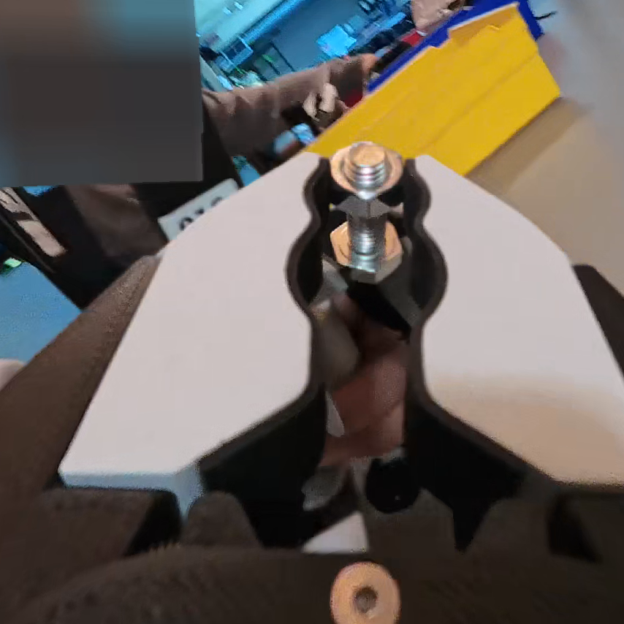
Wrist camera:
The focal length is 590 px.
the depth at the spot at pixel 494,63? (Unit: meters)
0.502
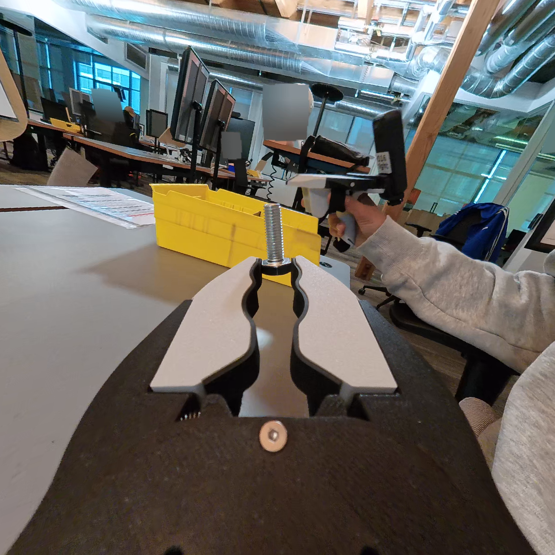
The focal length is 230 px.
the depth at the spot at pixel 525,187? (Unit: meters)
3.660
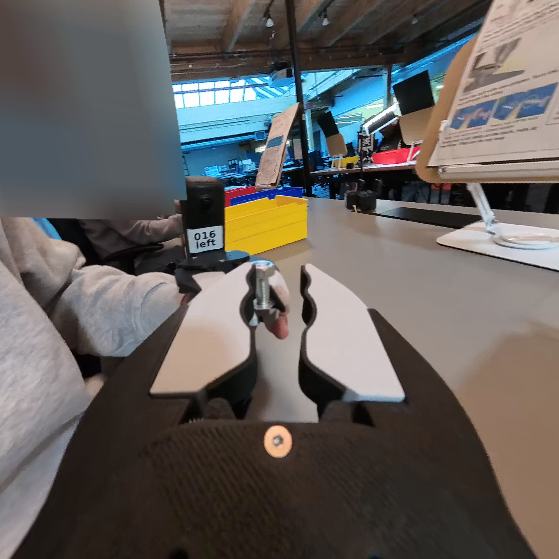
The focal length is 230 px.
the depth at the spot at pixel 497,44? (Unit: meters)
0.358
